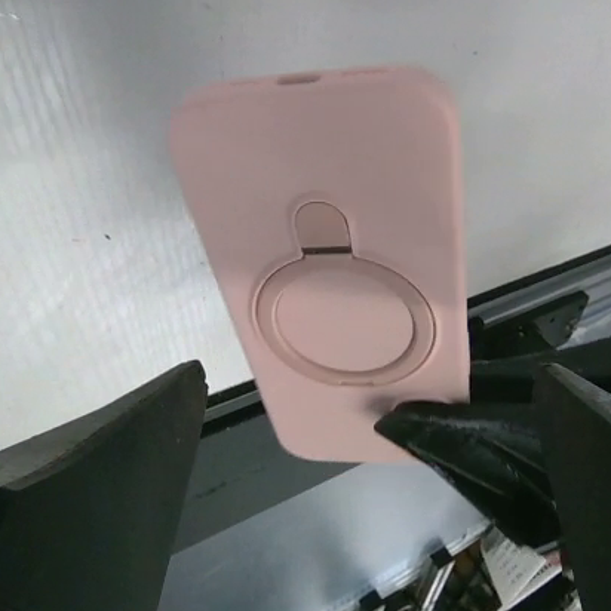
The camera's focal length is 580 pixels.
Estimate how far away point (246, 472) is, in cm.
43.4
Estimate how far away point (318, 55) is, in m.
0.25
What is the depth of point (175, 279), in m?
0.29
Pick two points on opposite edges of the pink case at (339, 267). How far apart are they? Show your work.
Real span ≈ 7.2 cm
Opposite edges: (217, 277), (462, 258)
Span in pixels = sqrt((462 - 217)^2 + (277 - 258)^2) = 246 px
